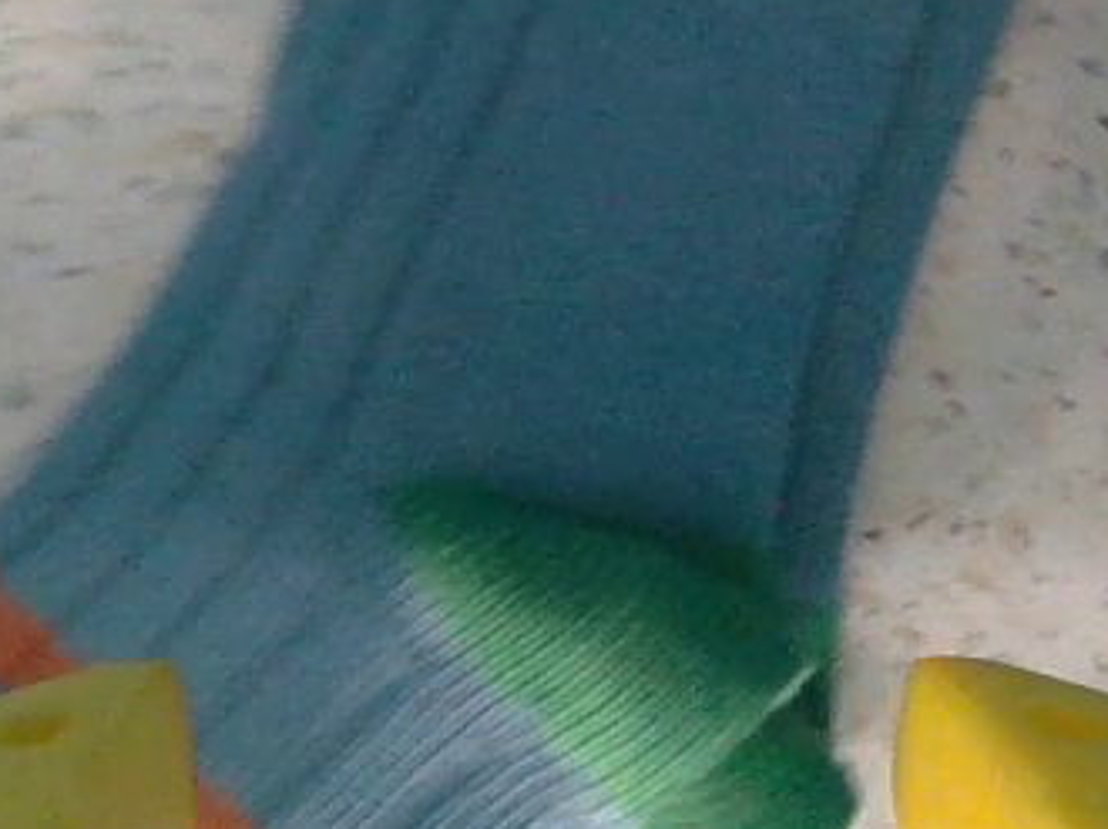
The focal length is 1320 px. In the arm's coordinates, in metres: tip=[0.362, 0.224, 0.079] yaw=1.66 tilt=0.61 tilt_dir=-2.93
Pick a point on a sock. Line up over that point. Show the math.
Sock: at (465, 461)
Going straight down, the gripper lands at: (581, 632)
Error right in the image ≈ -0.014 m
Error up in the image ≈ 0.017 m
Image right, in the arm's axes = (cos(yaw), sin(yaw)) = (cos(1.66), sin(1.66)) = (-0.089, 0.996)
Image up, in the arm's axes = (-sin(yaw), cos(yaw)) = (-0.996, -0.089)
Move = error right × image right + error up × image up = -0.014 × (-0.089, 0.996) + 0.017 × (-0.996, -0.089) = (-0.016, -0.015) m
Goal = tip + move = (0.362, 0.224) + (-0.016, -0.015) = (0.346, 0.209) m
Distance to move = √((-0.016)² + (-0.015)²) = 0.022 m
Lined up before the move (within 0.02 m)? 0.022 ≥ 0.02, so no
